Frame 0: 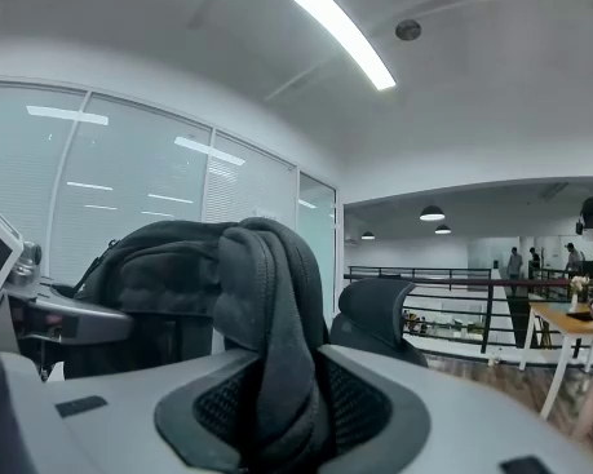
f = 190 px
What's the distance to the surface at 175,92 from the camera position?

1.31 m

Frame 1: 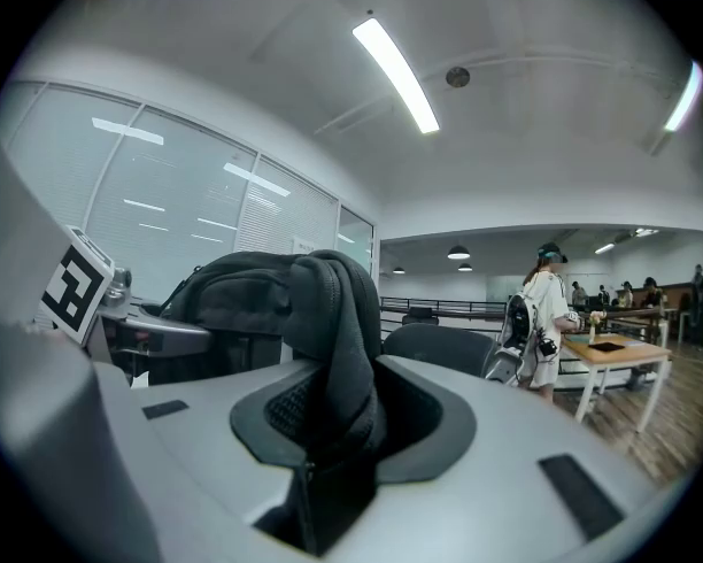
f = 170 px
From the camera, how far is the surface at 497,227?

1.74 m

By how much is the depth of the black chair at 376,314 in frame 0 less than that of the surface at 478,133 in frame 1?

1.17 m

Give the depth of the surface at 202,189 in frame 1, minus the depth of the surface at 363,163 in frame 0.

-1.90 m

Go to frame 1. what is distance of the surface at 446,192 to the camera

2.15 m

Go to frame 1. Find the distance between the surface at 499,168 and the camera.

1.64 m

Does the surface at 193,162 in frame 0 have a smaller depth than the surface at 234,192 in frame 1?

no

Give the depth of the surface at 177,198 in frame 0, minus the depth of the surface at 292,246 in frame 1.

-0.22 m

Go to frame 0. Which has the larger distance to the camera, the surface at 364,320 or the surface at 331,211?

the surface at 331,211

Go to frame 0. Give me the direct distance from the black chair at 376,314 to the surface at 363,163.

2.78 m

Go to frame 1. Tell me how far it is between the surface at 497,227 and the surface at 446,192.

0.87 m

